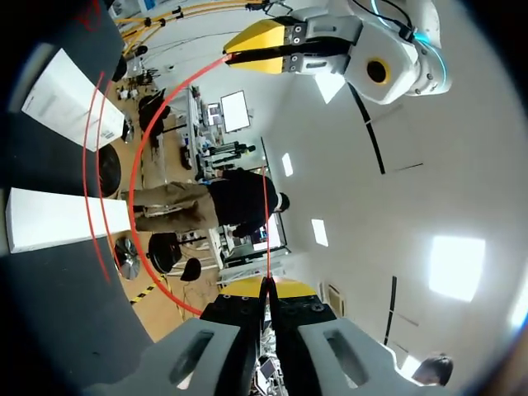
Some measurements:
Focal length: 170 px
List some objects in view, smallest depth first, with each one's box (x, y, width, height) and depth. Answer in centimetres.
black office chair: [147, 233, 35, 41], 117.7 cm
white monitor screen: [221, 91, 29, 41], 220.4 cm

